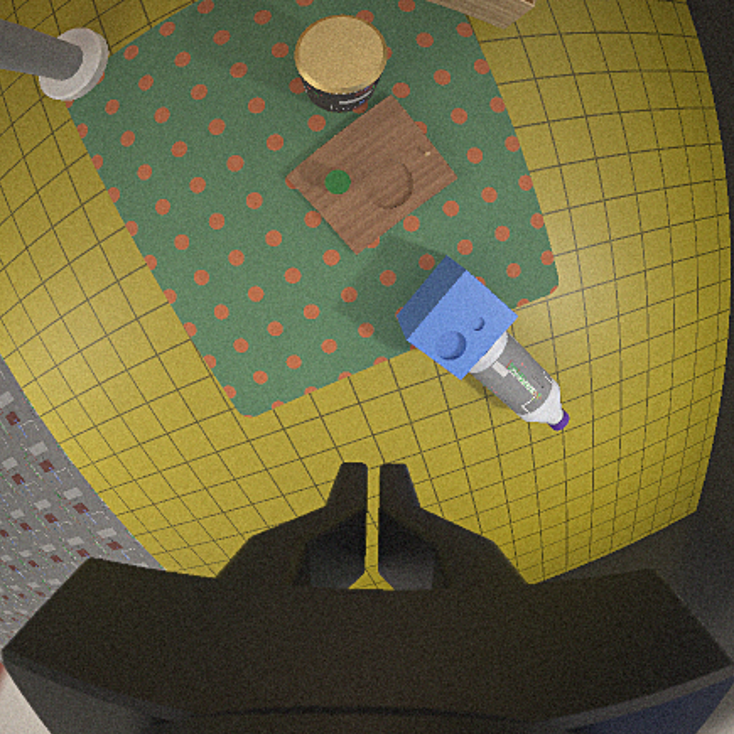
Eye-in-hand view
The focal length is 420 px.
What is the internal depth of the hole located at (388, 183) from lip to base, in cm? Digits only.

0.6

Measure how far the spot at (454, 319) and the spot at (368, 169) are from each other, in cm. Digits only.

18.2

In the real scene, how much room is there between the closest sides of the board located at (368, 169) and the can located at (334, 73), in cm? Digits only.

0.8

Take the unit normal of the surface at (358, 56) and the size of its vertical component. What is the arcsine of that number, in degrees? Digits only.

90

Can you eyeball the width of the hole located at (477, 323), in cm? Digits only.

1.5

